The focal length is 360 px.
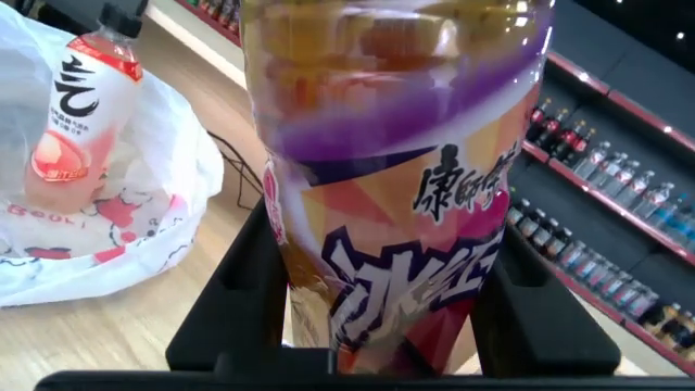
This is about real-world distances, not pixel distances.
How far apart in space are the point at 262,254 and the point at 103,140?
0.341 metres

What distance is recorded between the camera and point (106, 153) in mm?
363

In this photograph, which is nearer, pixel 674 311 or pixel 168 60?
pixel 168 60

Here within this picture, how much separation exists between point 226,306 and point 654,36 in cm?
241.8

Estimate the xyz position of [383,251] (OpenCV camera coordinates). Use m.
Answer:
(0.008, 0.011, 0.071)

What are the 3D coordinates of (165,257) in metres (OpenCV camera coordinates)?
(-0.167, 0.059, 0.329)

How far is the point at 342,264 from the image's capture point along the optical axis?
2.90 inches

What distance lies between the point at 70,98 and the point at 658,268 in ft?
7.242

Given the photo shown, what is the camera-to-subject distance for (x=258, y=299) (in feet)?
0.252

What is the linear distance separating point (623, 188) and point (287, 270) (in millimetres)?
1909

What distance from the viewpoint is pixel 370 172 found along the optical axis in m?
0.062

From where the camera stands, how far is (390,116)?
56 mm

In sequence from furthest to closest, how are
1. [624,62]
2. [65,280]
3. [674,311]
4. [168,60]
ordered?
1. [624,62]
2. [674,311]
3. [168,60]
4. [65,280]

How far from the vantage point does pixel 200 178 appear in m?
0.383

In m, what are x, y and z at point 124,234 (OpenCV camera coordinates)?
(-0.242, 0.043, 0.387)

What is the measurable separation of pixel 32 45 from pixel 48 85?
0.149 ft

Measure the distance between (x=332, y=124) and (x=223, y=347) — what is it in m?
0.045

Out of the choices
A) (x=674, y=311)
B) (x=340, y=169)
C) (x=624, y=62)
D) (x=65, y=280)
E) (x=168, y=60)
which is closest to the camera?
(x=340, y=169)

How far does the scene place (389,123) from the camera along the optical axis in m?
0.057

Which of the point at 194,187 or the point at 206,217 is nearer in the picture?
the point at 194,187

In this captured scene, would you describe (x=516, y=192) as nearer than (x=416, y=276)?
No

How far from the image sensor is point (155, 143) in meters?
0.400

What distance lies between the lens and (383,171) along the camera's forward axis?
62 millimetres
